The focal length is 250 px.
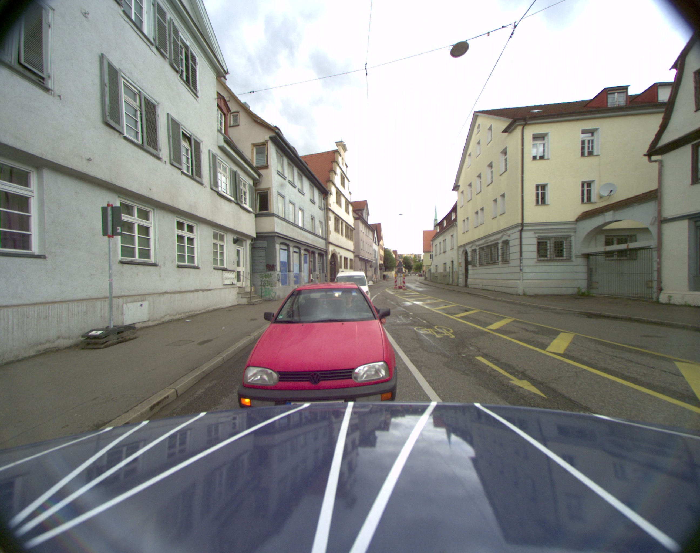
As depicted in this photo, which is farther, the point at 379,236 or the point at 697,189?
the point at 379,236

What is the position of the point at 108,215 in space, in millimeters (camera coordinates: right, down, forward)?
(-5105, -1344, 5160)

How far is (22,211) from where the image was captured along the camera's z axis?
14.8ft

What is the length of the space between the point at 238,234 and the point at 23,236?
7563mm

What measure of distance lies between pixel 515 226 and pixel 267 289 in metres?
16.0

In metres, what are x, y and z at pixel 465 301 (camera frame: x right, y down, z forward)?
(6.80, 1.31, 14.62)

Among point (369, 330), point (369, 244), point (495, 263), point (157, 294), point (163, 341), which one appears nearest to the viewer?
point (369, 330)

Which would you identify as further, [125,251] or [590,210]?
[590,210]

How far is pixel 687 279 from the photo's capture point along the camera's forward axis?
9.68 metres

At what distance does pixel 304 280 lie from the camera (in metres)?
18.4

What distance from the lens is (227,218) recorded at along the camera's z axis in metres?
10.9

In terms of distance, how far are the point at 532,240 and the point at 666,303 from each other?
6505 mm

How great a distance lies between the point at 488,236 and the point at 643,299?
31.6 ft

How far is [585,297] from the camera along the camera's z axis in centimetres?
1438

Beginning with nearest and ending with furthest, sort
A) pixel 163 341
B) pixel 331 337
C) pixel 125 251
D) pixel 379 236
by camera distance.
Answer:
pixel 331 337 → pixel 163 341 → pixel 125 251 → pixel 379 236

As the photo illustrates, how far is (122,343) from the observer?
17.4 feet

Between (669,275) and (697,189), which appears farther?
(669,275)

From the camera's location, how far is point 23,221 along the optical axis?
452cm

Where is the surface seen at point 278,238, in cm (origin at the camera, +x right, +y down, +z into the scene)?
(-429, -242, 1455)

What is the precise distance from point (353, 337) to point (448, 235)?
104ft

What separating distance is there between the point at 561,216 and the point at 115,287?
21.1 meters

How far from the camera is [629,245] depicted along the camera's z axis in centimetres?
1200

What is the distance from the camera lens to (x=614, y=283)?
1487 centimetres
